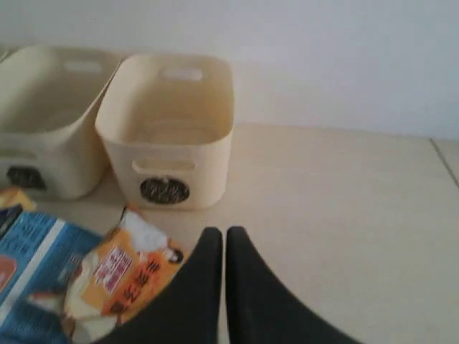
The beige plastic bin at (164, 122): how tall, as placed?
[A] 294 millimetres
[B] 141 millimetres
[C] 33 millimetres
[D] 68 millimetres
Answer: [B] 141 millimetres
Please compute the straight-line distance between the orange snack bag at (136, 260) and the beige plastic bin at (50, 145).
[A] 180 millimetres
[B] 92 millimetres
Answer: [A] 180 millimetres
